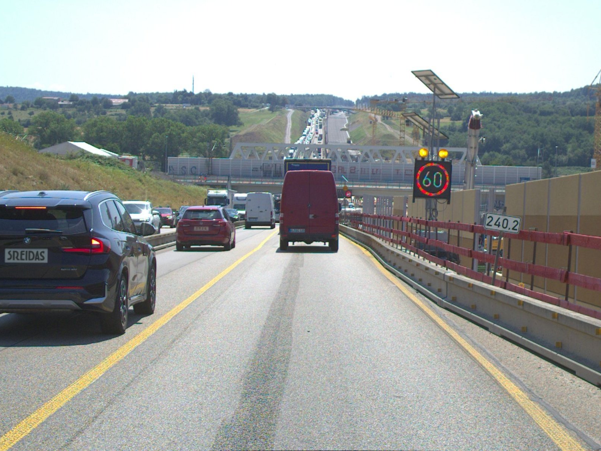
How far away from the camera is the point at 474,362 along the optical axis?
12498 mm

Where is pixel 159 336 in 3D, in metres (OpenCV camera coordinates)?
(-1.59, 1.25, 14.55)

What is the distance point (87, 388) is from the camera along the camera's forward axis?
10460 millimetres

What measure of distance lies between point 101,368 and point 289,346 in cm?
265

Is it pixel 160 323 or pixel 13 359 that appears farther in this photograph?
pixel 160 323

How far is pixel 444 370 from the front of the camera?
11.8 metres

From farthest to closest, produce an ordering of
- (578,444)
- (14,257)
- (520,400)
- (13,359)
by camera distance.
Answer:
(14,257) > (13,359) > (520,400) > (578,444)

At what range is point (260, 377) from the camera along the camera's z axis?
11.3 m

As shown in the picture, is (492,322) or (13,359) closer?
(13,359)

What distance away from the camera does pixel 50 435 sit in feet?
27.8

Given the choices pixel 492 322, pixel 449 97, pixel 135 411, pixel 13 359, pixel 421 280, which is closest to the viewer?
pixel 135 411

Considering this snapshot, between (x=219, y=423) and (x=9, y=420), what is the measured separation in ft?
4.78

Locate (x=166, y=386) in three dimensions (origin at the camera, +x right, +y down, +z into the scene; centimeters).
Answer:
(-110, 132, 1067)

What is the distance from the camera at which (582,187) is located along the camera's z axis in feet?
130

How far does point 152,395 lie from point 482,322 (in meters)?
7.26

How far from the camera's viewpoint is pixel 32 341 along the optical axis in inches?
547

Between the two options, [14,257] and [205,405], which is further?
[14,257]

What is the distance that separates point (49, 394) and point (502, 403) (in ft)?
11.6

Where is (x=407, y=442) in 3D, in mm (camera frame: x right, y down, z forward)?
(683, 1373, 8200)

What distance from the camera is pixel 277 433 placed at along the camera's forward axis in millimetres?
8570

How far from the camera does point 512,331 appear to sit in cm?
1458

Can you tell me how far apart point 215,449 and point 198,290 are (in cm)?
1423

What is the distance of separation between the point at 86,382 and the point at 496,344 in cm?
500
